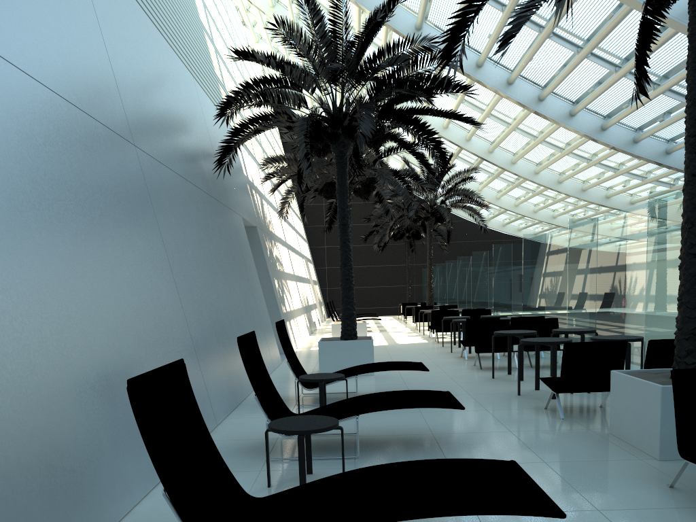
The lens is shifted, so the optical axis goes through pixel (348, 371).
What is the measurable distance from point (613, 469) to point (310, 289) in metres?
23.5

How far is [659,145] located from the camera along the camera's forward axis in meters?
16.3

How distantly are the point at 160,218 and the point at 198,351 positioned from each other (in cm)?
159

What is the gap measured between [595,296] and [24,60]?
30.0ft

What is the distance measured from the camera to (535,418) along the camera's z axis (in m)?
6.83

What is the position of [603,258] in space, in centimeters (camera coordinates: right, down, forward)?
(437, -193, 1014)

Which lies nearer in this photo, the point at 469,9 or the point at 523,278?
the point at 469,9

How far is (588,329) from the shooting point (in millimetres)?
9610

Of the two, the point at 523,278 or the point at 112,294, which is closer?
the point at 112,294

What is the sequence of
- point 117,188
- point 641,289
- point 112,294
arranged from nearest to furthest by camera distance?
point 112,294, point 117,188, point 641,289

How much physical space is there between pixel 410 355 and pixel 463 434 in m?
7.60

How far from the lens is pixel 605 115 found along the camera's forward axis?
16.3m

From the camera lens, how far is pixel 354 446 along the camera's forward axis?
5.85m

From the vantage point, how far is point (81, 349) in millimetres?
4161

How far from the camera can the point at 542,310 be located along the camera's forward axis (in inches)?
525

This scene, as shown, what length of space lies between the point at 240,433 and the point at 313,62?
7.49m

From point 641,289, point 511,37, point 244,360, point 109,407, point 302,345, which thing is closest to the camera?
point 109,407

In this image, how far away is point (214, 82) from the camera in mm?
13829

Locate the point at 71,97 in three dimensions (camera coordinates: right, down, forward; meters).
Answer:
(-2.40, -2.38, 5.14)

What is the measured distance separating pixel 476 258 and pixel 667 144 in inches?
234

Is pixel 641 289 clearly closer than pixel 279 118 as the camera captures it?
Yes

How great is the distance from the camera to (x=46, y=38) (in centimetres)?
493

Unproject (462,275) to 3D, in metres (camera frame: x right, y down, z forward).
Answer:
(4.18, -3.50, 21.65)
